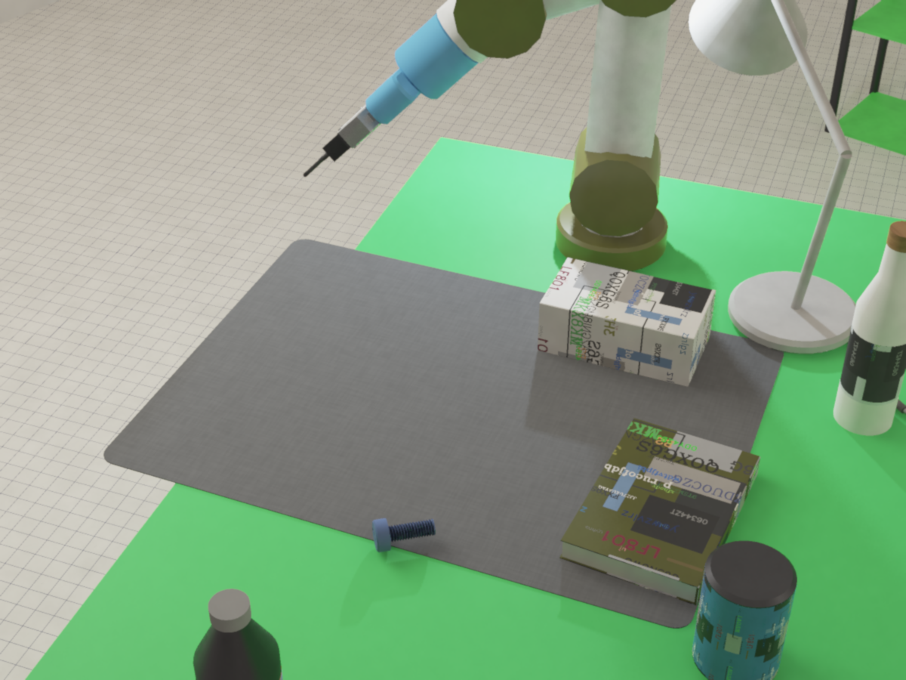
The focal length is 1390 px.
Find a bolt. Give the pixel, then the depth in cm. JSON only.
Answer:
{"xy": [399, 532], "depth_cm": 128.3}

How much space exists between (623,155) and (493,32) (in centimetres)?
20.3

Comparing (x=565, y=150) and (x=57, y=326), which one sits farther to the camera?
(x=565, y=150)

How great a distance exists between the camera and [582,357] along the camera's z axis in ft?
4.977

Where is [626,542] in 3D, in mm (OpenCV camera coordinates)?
(158, 185, 1268)

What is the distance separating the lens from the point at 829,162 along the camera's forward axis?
3.121m

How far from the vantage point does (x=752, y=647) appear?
112.6cm

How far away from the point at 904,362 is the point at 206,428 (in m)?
0.708

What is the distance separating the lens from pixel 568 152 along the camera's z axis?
10.360 feet

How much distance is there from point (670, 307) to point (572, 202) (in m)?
0.204

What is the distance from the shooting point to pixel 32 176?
10.083ft

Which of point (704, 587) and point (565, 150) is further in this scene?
point (565, 150)

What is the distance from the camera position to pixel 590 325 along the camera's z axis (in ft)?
4.882

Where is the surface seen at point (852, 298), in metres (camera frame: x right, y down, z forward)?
(0.465, -0.048, 1.617)

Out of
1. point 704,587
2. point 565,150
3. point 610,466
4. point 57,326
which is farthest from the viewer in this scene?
point 565,150

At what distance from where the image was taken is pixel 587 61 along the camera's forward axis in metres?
3.530

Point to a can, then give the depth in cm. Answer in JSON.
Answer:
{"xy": [744, 612], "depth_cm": 110.3}

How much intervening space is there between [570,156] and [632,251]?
1.533 metres

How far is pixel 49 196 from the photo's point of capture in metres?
3.004
